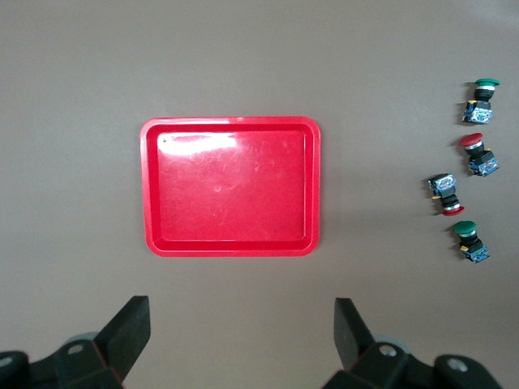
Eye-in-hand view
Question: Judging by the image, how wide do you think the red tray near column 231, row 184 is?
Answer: About 33 centimetres.

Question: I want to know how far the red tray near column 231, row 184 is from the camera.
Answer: About 62 centimetres.

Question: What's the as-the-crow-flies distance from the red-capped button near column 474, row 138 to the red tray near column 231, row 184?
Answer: About 47 centimetres.

